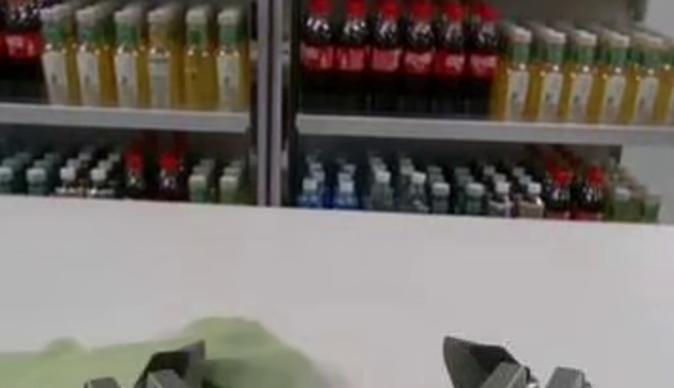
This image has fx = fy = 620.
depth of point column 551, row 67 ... 1.33 m.
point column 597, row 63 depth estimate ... 1.34 m.
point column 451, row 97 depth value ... 1.37 m.
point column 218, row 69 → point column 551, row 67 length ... 0.70 m.
